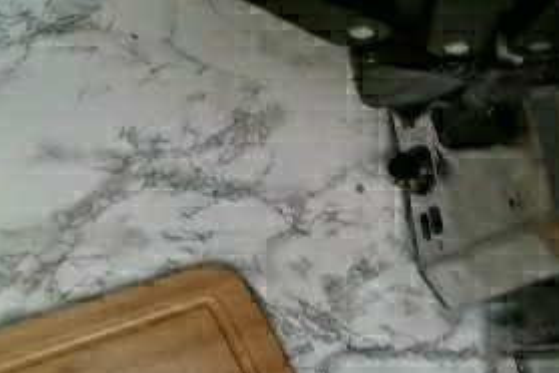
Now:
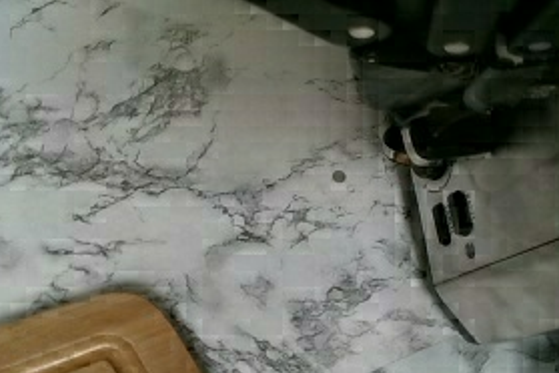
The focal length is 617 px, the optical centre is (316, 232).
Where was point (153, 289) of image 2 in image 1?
[233, 264]
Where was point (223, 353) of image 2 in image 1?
[278, 309]
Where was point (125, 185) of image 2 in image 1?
[214, 193]
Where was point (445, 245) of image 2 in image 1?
[427, 240]
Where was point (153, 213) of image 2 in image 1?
[233, 213]
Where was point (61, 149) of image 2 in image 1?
[173, 168]
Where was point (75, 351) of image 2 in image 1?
[187, 302]
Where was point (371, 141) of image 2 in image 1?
[383, 163]
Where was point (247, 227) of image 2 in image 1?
[295, 224]
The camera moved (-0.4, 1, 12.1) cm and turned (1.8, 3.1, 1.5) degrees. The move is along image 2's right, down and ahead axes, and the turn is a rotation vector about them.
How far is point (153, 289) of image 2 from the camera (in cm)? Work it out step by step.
In image 1: (233, 264)
Lens distortion: small
Without the rotation = (233, 264) rotated by (-1.8, -3.1, -1.5) degrees = (200, 286)
Shift in x = 200 − 153 = 47 px
Pixels from centre = 200 − 316 = -116 px
Depth = (focal length × move right − pixels from centre × move ahead) / shift = (617 × (-0.4) − (-116) × 12.1) / 47 = (-246.8 − (-1403.6)) / 47 = 1156.8 / 47 = 24.6 cm
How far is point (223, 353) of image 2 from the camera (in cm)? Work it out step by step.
In image 1: (278, 309)
Lens distortion: small
Without the rotation = (278, 309) rotated by (-1.8, -3.1, -1.5) degrees = (246, 331)
Shift in x = 246 − 223 = 23 px
Pixels from centre = 246 − 316 = -70 px
Depth = (focal length × move right − pixels from centre × move ahead) / shift = (617 × (-0.4) − (-70) × 12.1) / 23 = (-246.8 − (-847)) / 23 = 600.2 / 23 = 26.1 cm
